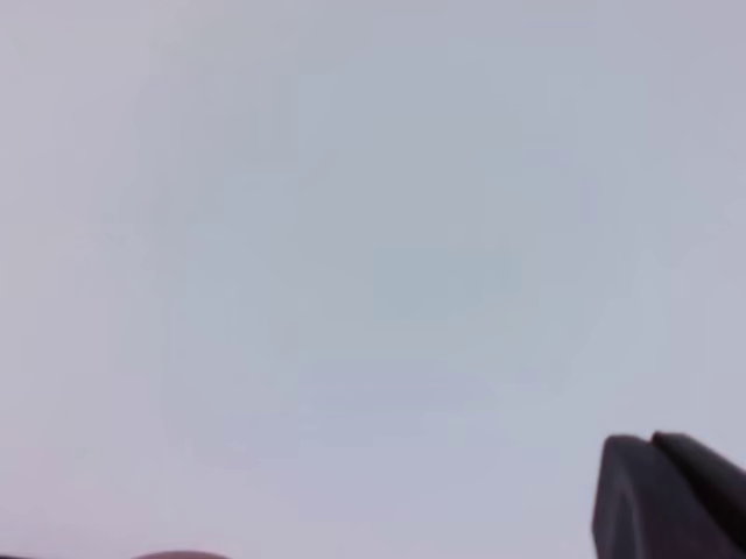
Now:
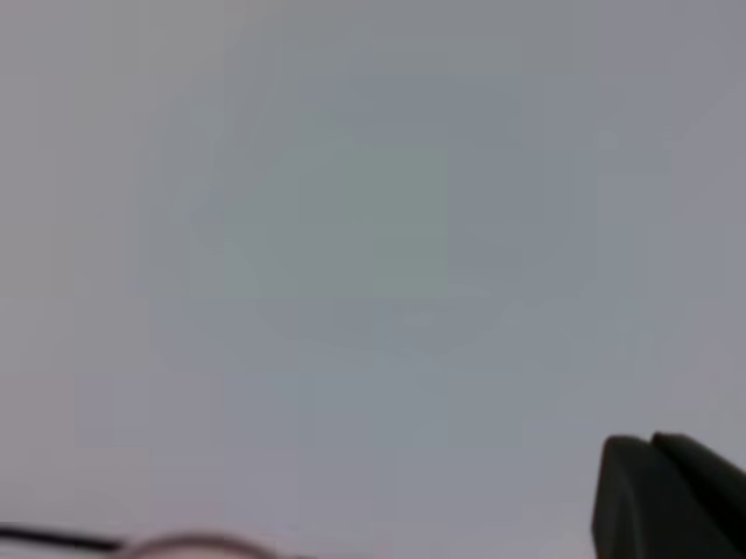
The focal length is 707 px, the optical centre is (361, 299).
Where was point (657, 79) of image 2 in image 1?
[634, 82]
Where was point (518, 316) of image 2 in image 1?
[504, 317]
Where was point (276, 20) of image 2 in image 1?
[262, 26]
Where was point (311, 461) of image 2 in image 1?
[298, 470]
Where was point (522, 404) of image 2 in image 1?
[510, 407]
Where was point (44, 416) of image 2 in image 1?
[25, 428]
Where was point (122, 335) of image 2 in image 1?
[107, 343]
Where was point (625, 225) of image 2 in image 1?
[607, 225]
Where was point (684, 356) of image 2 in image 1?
[669, 356]
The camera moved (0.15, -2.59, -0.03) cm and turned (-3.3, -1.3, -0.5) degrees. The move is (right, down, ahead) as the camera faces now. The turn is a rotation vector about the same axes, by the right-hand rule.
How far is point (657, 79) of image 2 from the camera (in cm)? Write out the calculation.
Match in image 1: (634, 82)
Lens distortion: small
Corrected for the turn = (634, 82) rotated by (3.3, 1.3, 0.5) degrees = (660, 37)
Parallax in y = 37 - 79 = -42 px
Pixels from centre = 37 - 299 = -262 px
Depth = (focal length × move down - pixels from centre × move ahead) / parallax = (707 × (-2.59) - (-262) × (-0.03)) / (-42) = (-1831.13 - 7.86) / (-42) = -1838.99 / (-42) = 43.8 cm
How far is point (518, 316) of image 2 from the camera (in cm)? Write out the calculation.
Match in image 1: (504, 317)
Lens distortion: small
Corrected for the turn = (504, 317) rotated by (3.3, 1.3, 0.5) degrees = (521, 278)
Parallax in y = 278 - 316 = -38 px
Pixels from centre = 278 - 299 = -21 px
Depth = (focal length × move down - pixels from centre × move ahead) / parallax = (707 × (-2.59) - (-21) × (-0.03)) / (-38) = (-1831.13 - 0.63) / (-38) = -1831.76 / (-38) = 48.2 cm
